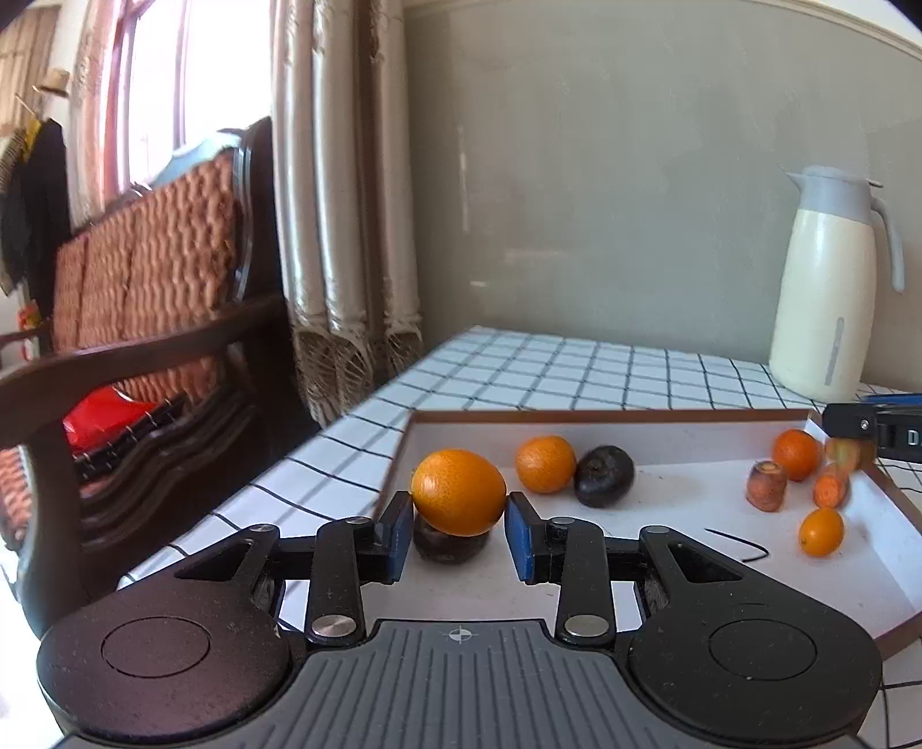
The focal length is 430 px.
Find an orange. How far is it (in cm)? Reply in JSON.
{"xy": [456, 487], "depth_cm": 14.3}
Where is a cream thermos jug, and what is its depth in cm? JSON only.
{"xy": [824, 318], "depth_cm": 34.8}
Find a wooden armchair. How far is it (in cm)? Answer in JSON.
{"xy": [167, 295], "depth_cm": 71.4}
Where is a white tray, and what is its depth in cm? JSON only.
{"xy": [692, 458], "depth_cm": 29.8}
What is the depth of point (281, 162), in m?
0.539
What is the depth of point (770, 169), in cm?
40.8
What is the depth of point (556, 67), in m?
0.474
